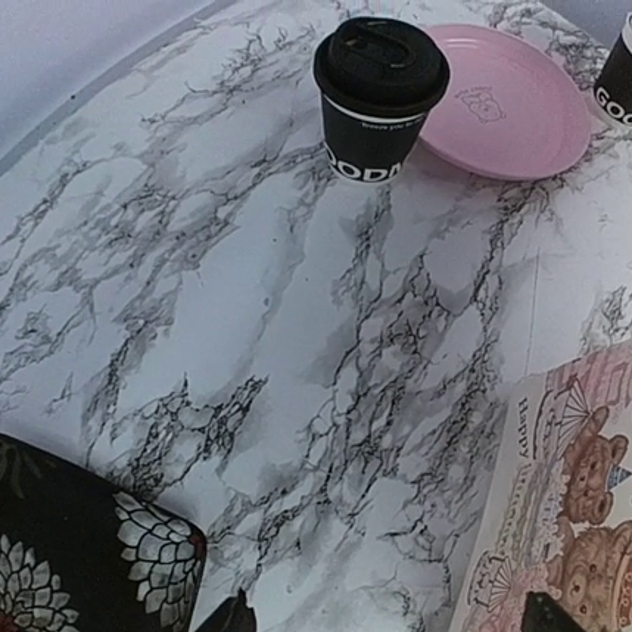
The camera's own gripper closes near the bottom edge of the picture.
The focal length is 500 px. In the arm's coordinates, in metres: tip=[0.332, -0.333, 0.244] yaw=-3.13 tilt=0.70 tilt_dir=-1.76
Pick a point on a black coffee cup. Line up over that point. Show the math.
Black coffee cup: pixel (382, 72)
Going straight down, the gripper lands at: (331, 532)
Offset right in the picture ≈ 0.019 m
Offset up in the picture ≈ 0.268 m
Picture right, in the arm's axes = (cos(yaw), sin(yaw)) = (cos(-3.13), sin(-3.13)) = (-1.000, -0.012)
Picture up, in the arm's axes = (-sin(yaw), cos(yaw)) = (0.012, -1.000)
Move = offset right × picture right + offset up × picture up = 0.019 × (-1.000, -0.012) + 0.268 × (0.012, -1.000) = (-0.016, -0.268) m
Target = tip + move = (0.332, -0.333) + (-0.016, -0.268) = (0.316, -0.601) m
Length of the move = √((-0.016)² + (-0.268)²) = 0.268 m
Lined up to begin with (within 0.02 m)? 0.268 ≥ 0.02, so no
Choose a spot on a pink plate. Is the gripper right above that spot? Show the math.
Pink plate: pixel (510, 118)
Going straight down, the gripper lands at: (331, 532)
Offset right in the picture ≈ 0.158 m
Offset up in the picture ≈ 0.353 m
Picture right, in the arm's axes = (cos(yaw), sin(yaw)) = (cos(-3.13), sin(-3.13)) = (-1.000, -0.012)
Picture up, in the arm's axes = (-sin(yaw), cos(yaw)) = (0.012, -1.000)
Move = offset right × picture right + offset up × picture up = 0.158 × (-1.000, -0.012) + 0.353 × (0.012, -1.000) = (-0.154, -0.355) m
Target = tip + move = (0.332, -0.333) + (-0.154, -0.355) = (0.178, -0.688) m
Length of the move = √((-0.154)² + (-0.355)²) = 0.387 m
Lined up (within 0.02 m)? 0.387 ≥ 0.02, so no
